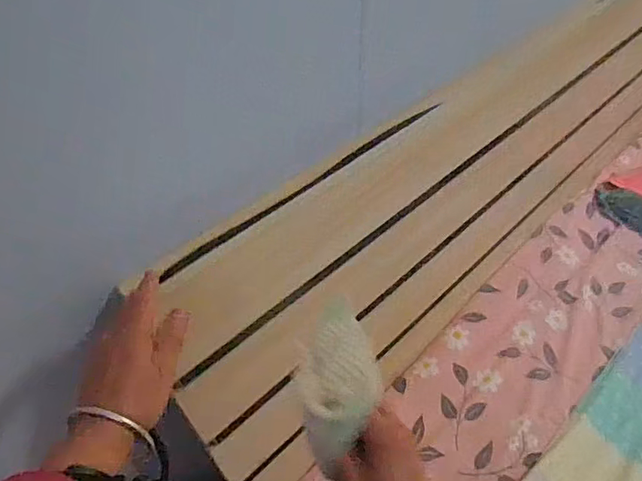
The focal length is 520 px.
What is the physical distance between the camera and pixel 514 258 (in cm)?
102.6

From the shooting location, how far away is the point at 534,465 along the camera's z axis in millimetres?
789

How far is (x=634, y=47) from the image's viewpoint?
1.060 meters

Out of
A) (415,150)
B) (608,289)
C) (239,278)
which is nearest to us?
(239,278)

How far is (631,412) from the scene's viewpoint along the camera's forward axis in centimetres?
83.0

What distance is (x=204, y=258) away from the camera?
55.8cm

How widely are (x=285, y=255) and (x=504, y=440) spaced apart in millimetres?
505

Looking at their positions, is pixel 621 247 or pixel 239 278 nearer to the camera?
pixel 239 278

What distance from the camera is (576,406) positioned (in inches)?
33.30

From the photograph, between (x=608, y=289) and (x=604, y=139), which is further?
(x=604, y=139)

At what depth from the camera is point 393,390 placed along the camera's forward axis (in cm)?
89.4

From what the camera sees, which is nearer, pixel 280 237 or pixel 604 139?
pixel 280 237

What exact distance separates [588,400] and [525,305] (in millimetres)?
207

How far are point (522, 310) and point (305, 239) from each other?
54.8 centimetres

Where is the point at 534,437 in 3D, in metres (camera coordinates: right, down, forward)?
(0.356, 0.327, 0.813)

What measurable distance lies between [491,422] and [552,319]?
0.813 feet

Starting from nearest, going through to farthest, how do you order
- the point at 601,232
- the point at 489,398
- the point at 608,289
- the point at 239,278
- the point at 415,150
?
the point at 239,278 < the point at 415,150 < the point at 489,398 < the point at 608,289 < the point at 601,232

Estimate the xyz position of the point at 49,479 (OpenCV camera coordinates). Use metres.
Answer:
(-0.164, 0.147, 0.336)

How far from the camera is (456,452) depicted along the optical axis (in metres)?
0.809

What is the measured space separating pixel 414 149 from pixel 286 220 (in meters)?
0.214

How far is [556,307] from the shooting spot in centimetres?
96.3

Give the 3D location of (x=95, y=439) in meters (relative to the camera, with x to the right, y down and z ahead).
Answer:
(-0.155, 0.141, 0.383)

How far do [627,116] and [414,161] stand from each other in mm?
795
